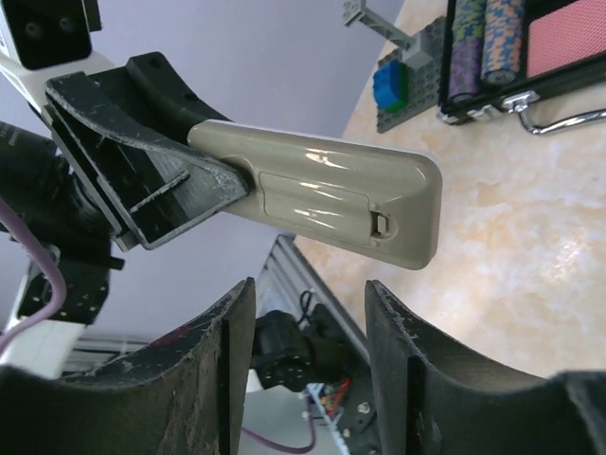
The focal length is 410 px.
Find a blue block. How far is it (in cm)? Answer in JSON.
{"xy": [391, 86], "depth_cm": 56.1}
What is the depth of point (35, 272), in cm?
31.0
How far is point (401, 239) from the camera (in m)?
0.156
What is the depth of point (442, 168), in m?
0.514
